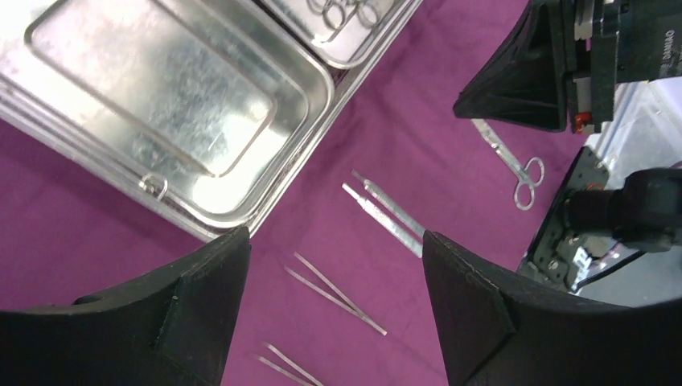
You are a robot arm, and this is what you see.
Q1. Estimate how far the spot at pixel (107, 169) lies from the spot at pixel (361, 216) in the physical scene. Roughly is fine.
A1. ~223 millimetres

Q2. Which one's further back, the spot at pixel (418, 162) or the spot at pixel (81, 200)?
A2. the spot at pixel (418, 162)

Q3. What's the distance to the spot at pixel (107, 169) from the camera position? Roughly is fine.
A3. ~216 millimetres

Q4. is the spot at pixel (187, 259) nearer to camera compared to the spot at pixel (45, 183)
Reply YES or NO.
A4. YES

